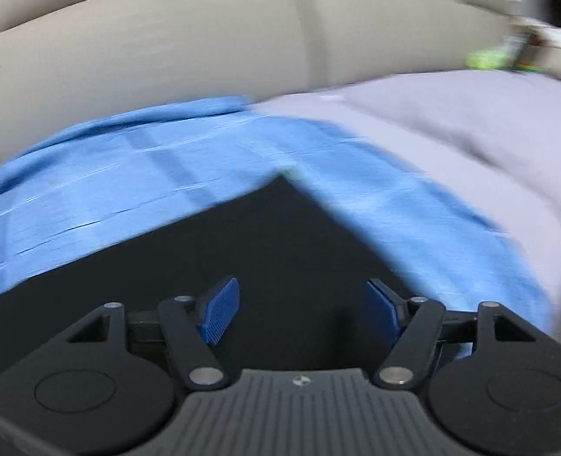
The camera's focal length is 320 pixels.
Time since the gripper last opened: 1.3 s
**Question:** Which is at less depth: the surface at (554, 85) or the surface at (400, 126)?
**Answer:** the surface at (400, 126)

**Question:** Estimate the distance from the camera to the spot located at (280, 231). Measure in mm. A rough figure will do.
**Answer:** roughly 237 millimeters

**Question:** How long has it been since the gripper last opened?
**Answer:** 1.3 s

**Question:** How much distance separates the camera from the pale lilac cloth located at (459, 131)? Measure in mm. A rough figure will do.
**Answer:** roughly 436 millimeters

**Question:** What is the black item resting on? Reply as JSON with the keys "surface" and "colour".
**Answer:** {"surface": "cloth", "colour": "blue"}

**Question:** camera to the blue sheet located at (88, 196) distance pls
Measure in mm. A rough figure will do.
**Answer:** roughly 282 millimeters

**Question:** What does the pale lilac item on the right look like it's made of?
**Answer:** It looks like soft fabric.

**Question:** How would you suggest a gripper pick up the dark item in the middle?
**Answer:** Pinch a free edge or corner gently and lift slowly so it doesn't drag what's beneath it.

